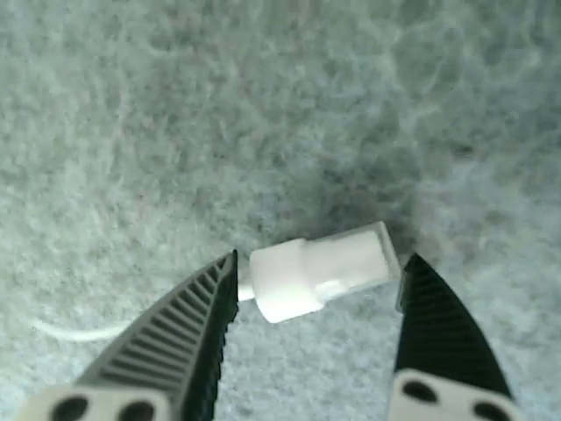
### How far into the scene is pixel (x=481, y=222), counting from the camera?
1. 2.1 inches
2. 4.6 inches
2

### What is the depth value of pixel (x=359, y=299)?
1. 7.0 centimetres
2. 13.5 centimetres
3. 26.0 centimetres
2

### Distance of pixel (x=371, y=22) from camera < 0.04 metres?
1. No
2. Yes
1

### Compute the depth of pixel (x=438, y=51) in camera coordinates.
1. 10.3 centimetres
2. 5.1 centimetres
1

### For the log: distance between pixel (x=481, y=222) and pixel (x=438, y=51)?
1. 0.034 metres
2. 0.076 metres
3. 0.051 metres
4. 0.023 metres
3

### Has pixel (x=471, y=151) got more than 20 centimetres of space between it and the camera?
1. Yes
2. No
2

